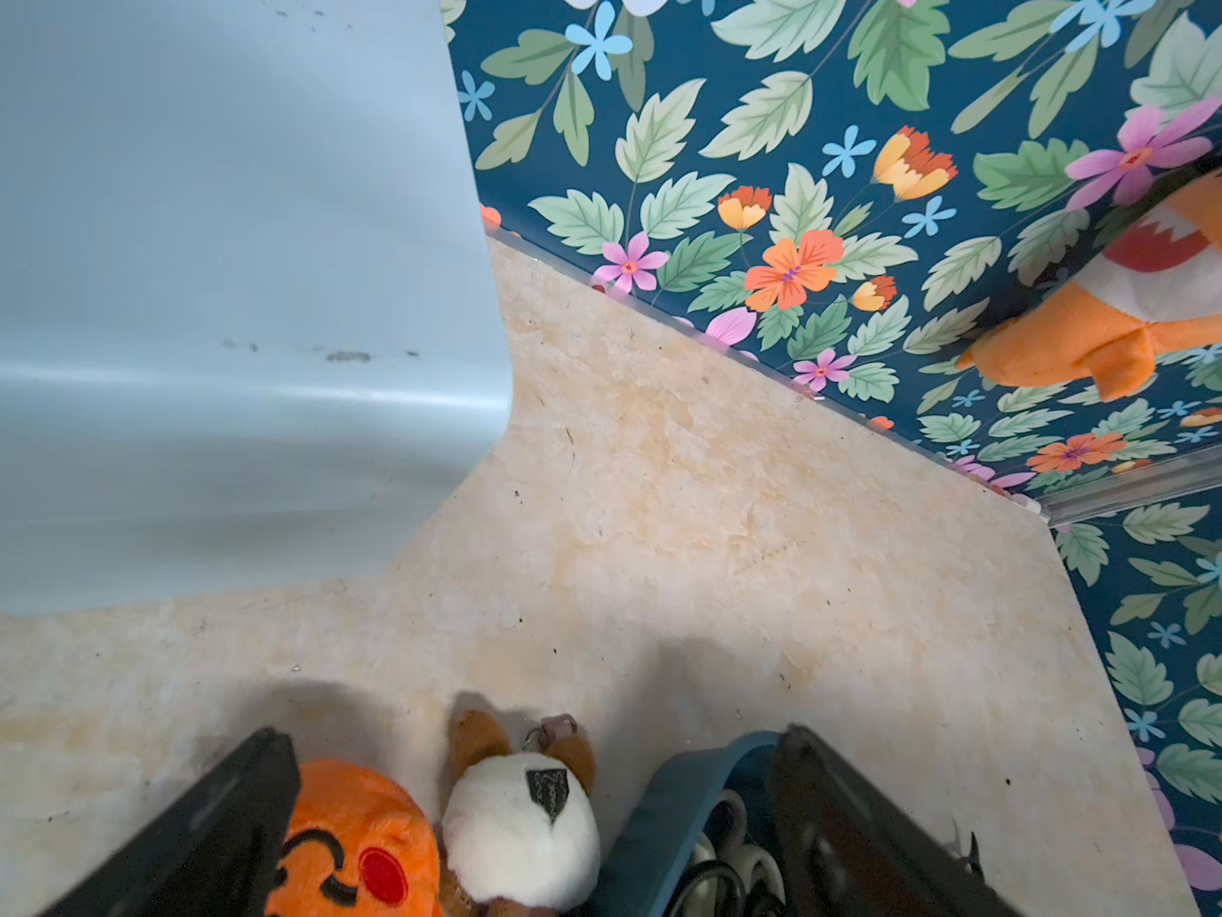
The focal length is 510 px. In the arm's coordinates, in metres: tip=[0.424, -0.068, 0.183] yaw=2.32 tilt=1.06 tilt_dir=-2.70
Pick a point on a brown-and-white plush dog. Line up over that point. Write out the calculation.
Brown-and-white plush dog: pixel (518, 827)
Where the gripper would land: (363, 764)
Gap right in the picture ≈ 0.058 m
Gap up in the picture ≈ -0.021 m
Picture right, in the arm's axes = (cos(yaw), sin(yaw)) = (cos(2.32), sin(2.32)) = (-0.681, 0.732)
Picture up, in the arm's axes = (-sin(yaw), cos(yaw)) = (-0.732, -0.681)
Move = gap right * picture right + gap up * picture up = 0.058 * (-0.681, 0.732) + (-0.021) * (-0.732, -0.681) = (-0.024, 0.057) m
New position = tip + move = (0.424, -0.068) + (-0.024, 0.057) = (0.400, -0.011) m
Distance to move = sqrt((-0.024)^2 + 0.057^2) = 0.062 m
Already lined up (within 0.02 m)? 0.062 >= 0.02, so no
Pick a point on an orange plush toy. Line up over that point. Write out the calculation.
Orange plush toy: pixel (357, 850)
Where the gripper would land: (363, 764)
Gap right in the picture ≈ -0.008 m
Gap up in the picture ≈ -0.024 m
Picture right, in the arm's axes = (cos(yaw), sin(yaw)) = (cos(2.32), sin(2.32)) = (-0.681, 0.732)
Picture up, in the arm's axes = (-sin(yaw), cos(yaw)) = (-0.732, -0.681)
Move = gap right * picture right + gap up * picture up = -0.008 * (-0.681, 0.732) + (-0.024) * (-0.732, -0.681) = (0.023, 0.010) m
New position = tip + move = (0.424, -0.068) + (0.023, 0.010) = (0.447, -0.058) m
Distance to move = sqrt(0.023^2 + 0.010^2) = 0.025 m
Already lined up (within 0.02 m)? 0.025 >= 0.02, so no
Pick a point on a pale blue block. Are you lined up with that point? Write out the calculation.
Pale blue block: pixel (151, 277)
Where the gripper would land: (363, 764)
Gap right in the picture ≈ -0.084 m
Gap up in the picture ≈ 0.073 m
Picture right, in the arm's axes = (cos(yaw), sin(yaw)) = (cos(2.32), sin(2.32)) = (-0.681, 0.732)
Picture up, in the arm's axes = (-sin(yaw), cos(yaw)) = (-0.732, -0.681)
Move = gap right * picture right + gap up * picture up = -0.084 * (-0.681, 0.732) + 0.073 * (-0.732, -0.681) = (0.004, -0.111) m
New position = tip + move = (0.424, -0.068) + (0.004, -0.111) = (0.428, -0.179) m
Distance to move = sqrt(0.004^2 + (-0.111)^2) = 0.111 m
Lined up (within 0.02 m)? 0.111 >= 0.02, so no
